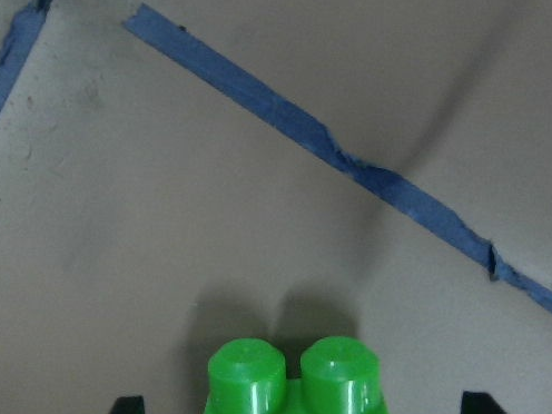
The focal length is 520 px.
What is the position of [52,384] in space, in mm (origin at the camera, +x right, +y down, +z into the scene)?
(-88, 70, 199)

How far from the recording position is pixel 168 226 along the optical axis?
0.184 metres

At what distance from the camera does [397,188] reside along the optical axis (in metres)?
0.177

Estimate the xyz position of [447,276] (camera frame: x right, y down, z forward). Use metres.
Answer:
(0.060, 0.024, 0.183)

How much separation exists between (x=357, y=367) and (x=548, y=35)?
121 mm

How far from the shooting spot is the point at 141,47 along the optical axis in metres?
0.172

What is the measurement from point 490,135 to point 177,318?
0.127 metres

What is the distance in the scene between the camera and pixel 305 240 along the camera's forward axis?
0.599ft

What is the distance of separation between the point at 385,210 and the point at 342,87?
0.044 metres

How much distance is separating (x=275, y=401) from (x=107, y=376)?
72mm

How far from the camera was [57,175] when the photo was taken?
0.596 feet

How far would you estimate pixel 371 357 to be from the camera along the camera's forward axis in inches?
6.69

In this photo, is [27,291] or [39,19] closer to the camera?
[39,19]

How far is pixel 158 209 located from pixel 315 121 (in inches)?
2.47

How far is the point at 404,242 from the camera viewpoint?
18.1cm

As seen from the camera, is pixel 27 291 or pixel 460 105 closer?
pixel 460 105

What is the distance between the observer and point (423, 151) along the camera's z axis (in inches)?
6.88

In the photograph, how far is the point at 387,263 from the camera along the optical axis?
18.3 centimetres

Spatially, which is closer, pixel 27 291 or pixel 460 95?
pixel 460 95

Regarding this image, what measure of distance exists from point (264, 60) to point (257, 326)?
0.094 m

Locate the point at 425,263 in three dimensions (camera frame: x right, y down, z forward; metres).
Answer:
(0.052, 0.020, 0.183)
